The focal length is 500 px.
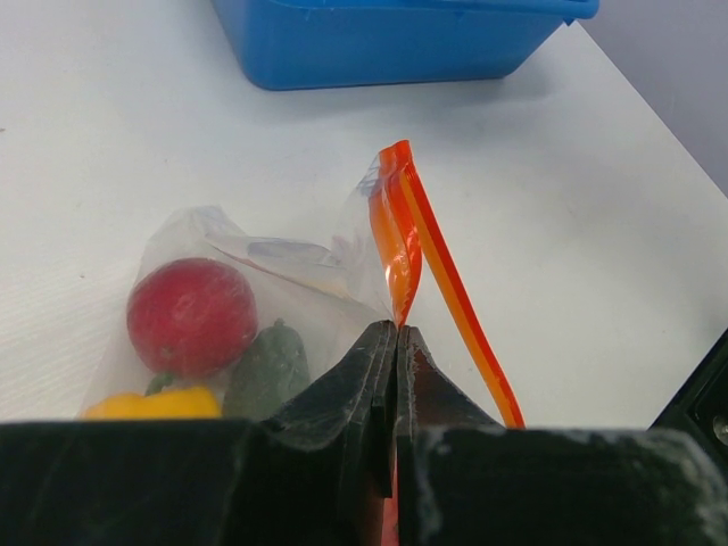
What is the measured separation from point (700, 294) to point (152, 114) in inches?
23.50

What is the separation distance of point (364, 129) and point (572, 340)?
28.5cm

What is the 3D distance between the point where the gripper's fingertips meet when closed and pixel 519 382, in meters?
0.30

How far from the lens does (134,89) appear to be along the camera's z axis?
42.3 cm

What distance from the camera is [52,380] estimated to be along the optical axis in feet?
1.03

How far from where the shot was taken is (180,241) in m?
0.37

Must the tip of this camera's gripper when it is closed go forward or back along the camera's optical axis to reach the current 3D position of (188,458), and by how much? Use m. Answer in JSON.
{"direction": "back", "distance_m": 0.116}

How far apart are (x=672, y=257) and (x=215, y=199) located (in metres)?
0.51

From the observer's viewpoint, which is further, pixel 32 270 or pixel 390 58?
pixel 390 58

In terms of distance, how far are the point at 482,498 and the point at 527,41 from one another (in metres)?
0.59

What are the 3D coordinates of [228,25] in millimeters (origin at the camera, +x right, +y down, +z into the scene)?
(-121, -223, 459)

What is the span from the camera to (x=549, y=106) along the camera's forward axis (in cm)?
60.3

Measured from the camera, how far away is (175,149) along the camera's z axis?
0.41 m

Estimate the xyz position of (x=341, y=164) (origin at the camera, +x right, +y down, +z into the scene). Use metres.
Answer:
(-0.019, -0.099, 0.455)

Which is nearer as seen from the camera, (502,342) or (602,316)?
(502,342)

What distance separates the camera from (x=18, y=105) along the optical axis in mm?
386

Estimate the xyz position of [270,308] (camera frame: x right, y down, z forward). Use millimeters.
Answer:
(-67, 26, 364)

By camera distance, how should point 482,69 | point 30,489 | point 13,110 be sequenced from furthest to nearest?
point 482,69 → point 13,110 → point 30,489

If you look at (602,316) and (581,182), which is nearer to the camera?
(602,316)

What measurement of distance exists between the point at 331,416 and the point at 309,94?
44.7 cm

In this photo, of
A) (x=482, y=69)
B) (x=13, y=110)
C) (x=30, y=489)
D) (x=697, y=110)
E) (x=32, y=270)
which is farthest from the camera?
(x=697, y=110)

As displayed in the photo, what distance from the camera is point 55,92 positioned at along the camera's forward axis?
0.40 meters

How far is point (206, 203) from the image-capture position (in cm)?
39.7

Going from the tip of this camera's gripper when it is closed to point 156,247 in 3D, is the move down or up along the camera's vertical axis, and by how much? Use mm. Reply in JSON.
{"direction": "up", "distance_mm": 36}

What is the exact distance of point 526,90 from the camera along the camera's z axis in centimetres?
60.0

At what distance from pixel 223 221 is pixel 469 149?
27.0 centimetres

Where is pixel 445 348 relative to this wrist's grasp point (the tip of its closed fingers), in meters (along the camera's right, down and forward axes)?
(0.057, 0.044, 0.255)
